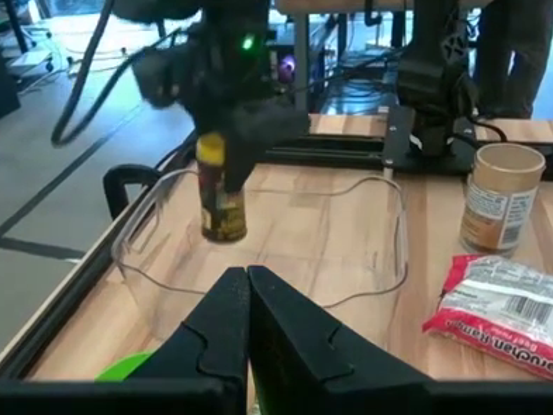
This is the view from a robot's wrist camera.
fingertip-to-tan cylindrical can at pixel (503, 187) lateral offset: 10.8 inches right
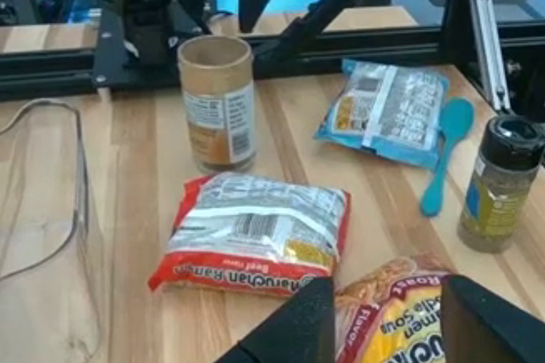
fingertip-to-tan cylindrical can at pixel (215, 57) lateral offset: 4.8 inches left
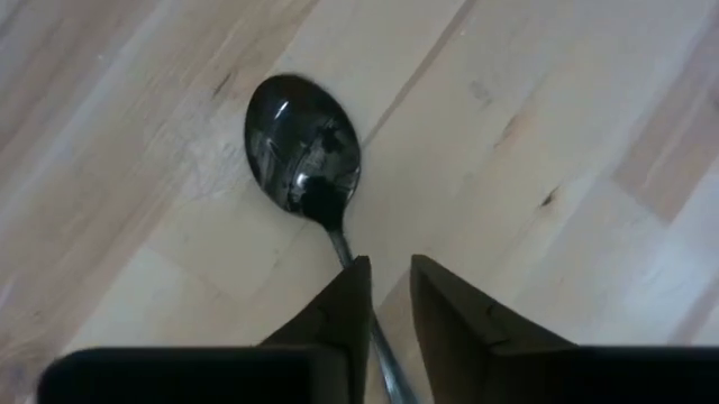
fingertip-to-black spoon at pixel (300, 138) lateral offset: 1.2 inches left
